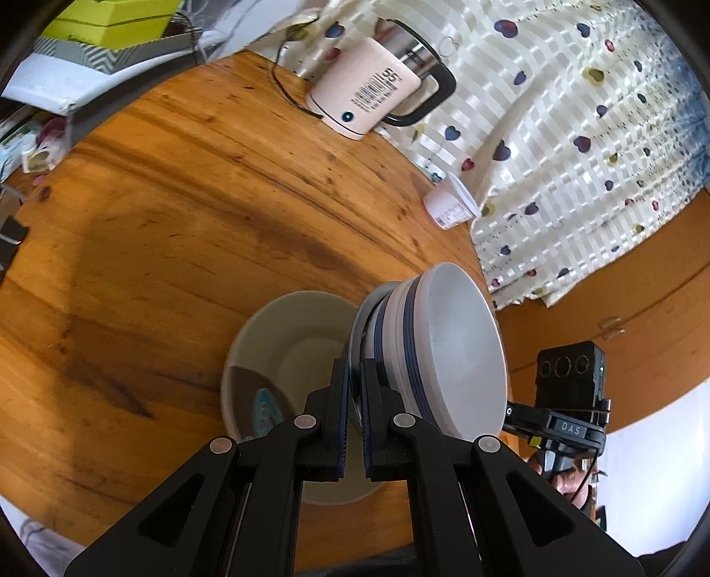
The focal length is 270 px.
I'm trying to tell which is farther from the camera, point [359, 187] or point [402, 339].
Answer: point [359, 187]
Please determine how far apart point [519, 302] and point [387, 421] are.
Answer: about 1255 mm
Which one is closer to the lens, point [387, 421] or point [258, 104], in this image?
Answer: point [387, 421]
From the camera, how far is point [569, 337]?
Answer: about 876 mm
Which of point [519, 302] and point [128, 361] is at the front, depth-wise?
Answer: point [128, 361]
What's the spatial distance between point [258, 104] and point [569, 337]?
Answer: about 1280 mm
